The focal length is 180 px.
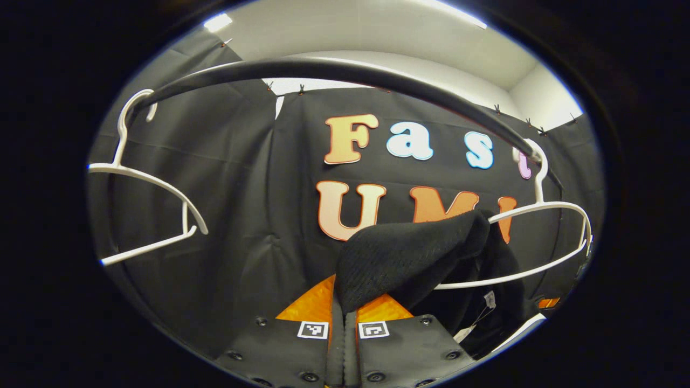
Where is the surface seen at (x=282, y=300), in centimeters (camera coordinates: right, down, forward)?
(-38.4, 71.2, 82.4)

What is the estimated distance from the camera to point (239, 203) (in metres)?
0.698

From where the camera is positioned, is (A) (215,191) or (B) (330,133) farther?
(B) (330,133)

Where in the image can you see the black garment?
[409,258]

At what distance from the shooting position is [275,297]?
80.7 cm

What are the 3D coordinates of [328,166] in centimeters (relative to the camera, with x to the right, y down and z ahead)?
(-8.8, -18.7, 88.2)

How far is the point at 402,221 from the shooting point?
30.44 inches

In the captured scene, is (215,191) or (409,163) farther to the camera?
(409,163)

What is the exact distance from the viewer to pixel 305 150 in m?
0.931

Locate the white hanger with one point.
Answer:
[544,237]

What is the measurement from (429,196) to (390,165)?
0.852 feet

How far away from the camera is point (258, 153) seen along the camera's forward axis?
832mm

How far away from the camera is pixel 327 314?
7.9 cm

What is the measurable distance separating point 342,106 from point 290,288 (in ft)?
4.252

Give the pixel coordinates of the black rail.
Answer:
(334, 73)

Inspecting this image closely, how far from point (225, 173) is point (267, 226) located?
406 millimetres

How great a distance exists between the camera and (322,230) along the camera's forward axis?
2.874 ft

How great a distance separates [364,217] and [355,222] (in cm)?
5.0

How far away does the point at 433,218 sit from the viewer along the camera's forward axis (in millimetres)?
738
